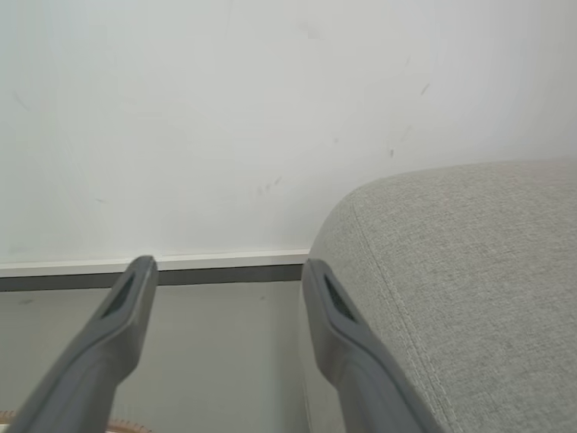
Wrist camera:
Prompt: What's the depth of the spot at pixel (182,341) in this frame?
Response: 60.8 centimetres

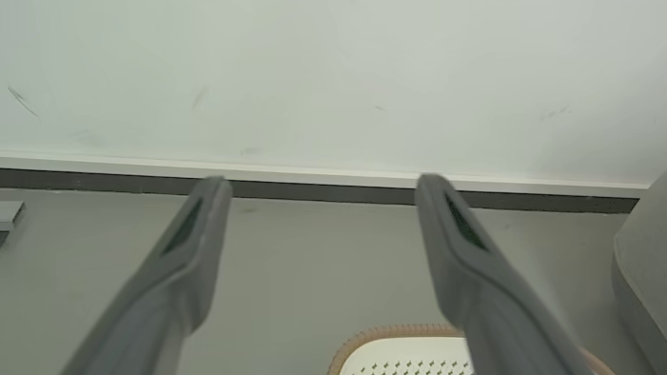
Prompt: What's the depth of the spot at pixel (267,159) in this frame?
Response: 79.0 centimetres

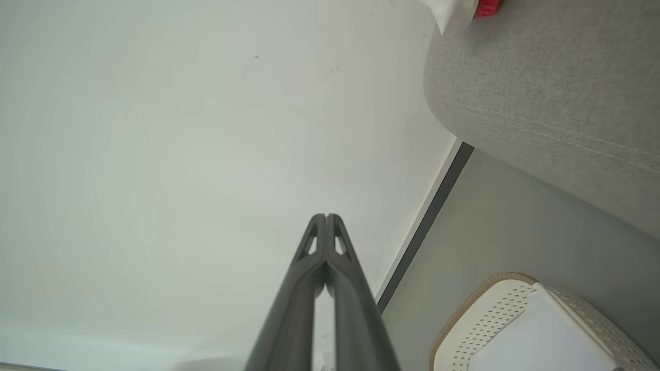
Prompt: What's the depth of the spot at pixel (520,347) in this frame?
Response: 41.2 centimetres

